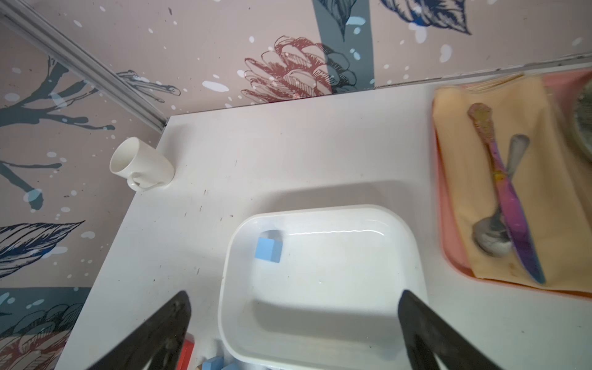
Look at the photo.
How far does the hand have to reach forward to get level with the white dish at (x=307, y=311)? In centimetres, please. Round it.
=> Estimated 12 cm.
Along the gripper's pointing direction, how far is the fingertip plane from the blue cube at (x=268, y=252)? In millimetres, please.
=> The blue cube at (x=268, y=252) is 174 mm ahead.
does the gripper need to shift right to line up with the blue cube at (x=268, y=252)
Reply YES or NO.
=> NO.
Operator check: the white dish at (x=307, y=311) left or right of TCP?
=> Should be right.
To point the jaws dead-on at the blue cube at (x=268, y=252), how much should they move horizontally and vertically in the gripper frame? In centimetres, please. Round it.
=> The gripper should go 4 cm left and 14 cm down.
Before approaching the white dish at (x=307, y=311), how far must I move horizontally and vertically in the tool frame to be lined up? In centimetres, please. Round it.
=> Go 2 cm right and 19 cm down.
